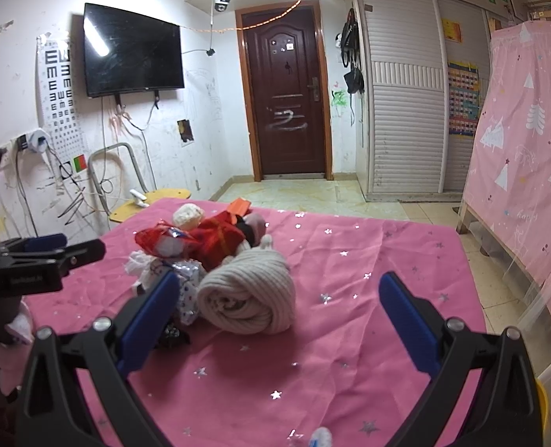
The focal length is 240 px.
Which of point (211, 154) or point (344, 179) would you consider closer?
point (211, 154)

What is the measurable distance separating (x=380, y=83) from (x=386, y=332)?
1960 mm

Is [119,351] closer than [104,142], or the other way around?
[119,351]

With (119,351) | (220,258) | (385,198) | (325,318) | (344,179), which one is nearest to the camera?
(119,351)

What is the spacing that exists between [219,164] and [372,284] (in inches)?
97.69

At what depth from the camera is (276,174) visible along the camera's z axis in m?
2.80

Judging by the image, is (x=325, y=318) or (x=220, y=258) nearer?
(x=325, y=318)

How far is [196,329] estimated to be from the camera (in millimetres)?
207

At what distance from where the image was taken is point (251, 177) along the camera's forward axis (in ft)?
9.28

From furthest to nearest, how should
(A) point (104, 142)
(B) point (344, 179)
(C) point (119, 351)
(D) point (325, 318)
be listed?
1. (B) point (344, 179)
2. (A) point (104, 142)
3. (D) point (325, 318)
4. (C) point (119, 351)

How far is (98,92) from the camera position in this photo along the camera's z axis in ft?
2.74

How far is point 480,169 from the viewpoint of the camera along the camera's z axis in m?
1.12

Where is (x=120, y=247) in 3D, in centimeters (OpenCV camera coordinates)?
(-26.0, 4.3, 34.5)

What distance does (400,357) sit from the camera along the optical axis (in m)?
0.16

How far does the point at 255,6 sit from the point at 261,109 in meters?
1.25

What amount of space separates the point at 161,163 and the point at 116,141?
0.45m

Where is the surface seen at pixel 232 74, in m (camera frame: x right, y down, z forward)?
(-0.471, -1.606, 2.244)

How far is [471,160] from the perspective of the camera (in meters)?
1.21

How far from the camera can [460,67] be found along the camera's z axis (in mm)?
1308

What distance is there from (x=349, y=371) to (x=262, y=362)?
0.07 m

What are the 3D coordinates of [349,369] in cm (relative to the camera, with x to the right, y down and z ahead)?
(5.6, 11.3, 15.6)

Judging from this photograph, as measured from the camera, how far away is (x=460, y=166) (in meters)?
1.74

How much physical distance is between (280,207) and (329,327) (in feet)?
6.46
